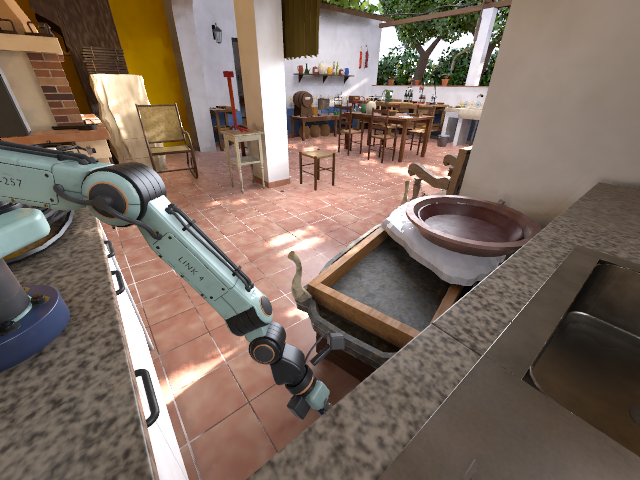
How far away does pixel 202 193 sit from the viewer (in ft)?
11.814

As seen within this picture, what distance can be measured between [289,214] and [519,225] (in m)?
2.167

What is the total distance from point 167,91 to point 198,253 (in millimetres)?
6460

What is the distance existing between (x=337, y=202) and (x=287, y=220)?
30.34 inches

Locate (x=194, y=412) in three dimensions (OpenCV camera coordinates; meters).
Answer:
(-0.552, 0.759, 1.203)

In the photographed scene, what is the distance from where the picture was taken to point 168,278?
2027 millimetres

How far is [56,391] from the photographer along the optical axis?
375 mm

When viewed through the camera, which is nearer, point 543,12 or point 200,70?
point 543,12

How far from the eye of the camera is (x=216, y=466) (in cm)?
103.4

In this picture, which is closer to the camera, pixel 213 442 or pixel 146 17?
pixel 213 442

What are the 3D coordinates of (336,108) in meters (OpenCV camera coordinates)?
(0.484, -3.858, 8.021)

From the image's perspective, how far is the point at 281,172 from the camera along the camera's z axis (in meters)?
3.826

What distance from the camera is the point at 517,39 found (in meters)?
1.313

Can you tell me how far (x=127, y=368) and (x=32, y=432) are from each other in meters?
0.106

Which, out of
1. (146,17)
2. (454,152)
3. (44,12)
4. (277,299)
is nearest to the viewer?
(277,299)

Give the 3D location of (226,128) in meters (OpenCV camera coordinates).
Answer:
(-1.986, -2.369, 5.808)

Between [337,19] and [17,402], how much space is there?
885.4 cm

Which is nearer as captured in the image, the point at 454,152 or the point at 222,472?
the point at 222,472

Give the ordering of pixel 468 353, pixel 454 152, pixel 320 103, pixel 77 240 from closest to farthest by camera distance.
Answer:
pixel 468 353, pixel 77 240, pixel 454 152, pixel 320 103

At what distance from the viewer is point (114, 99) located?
383.5cm

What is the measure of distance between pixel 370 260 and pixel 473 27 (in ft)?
33.717

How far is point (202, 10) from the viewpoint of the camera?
520.4 cm

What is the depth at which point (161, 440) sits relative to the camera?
626 millimetres
